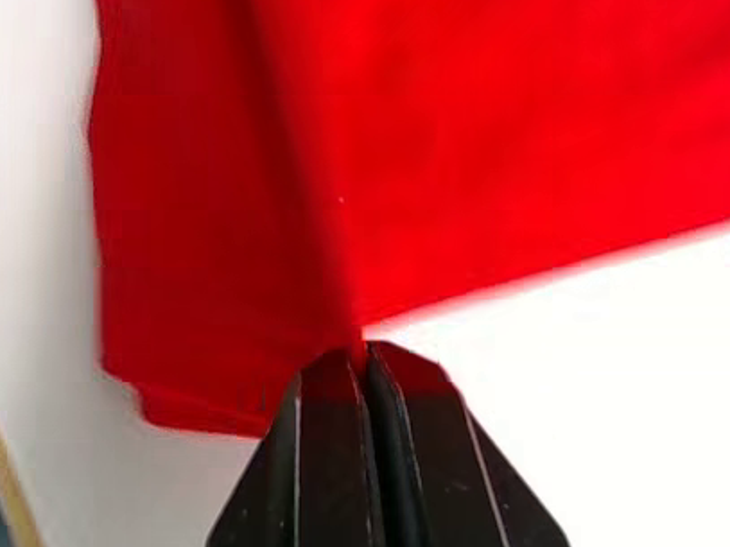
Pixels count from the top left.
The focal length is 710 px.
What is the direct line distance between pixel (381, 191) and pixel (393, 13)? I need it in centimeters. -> 4.2 centimeters.
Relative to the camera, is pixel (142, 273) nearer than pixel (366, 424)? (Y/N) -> N.
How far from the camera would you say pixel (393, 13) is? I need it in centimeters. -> 15.9 centimeters.
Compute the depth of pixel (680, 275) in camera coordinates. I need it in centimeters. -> 15.1 centimeters.
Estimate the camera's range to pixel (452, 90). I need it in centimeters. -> 16.0 centimeters.
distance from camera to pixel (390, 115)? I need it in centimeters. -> 15.6 centimeters.
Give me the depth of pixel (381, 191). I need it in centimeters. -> 15.1 centimeters.
